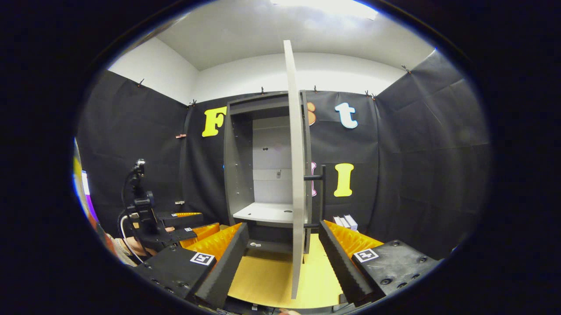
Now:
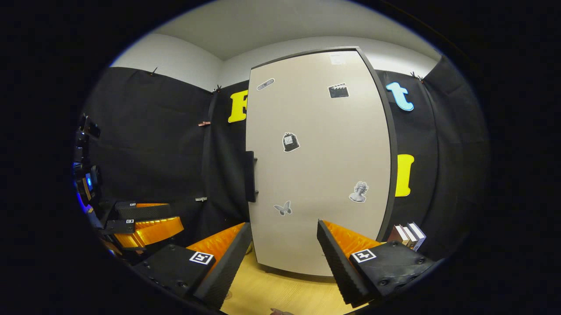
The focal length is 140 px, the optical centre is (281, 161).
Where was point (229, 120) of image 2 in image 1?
[203, 134]
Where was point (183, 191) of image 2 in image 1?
[165, 195]
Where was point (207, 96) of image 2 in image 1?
[184, 110]
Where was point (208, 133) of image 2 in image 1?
[184, 144]
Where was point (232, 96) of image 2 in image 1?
[206, 112]
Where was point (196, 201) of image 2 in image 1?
[175, 204]
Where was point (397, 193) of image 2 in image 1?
[338, 194]
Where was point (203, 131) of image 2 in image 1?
[179, 143]
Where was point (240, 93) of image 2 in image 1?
[213, 111]
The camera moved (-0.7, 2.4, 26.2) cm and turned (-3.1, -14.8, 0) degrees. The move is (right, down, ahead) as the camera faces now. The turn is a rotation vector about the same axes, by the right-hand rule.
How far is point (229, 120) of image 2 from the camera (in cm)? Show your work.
In image 1: (203, 134)
Lens distortion: too large to triangulate
Depth by eye ≈ 102.0 cm
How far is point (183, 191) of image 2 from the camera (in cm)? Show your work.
In image 1: (165, 195)
Lens distortion: too large to triangulate
Depth by eye ≈ 79.6 cm
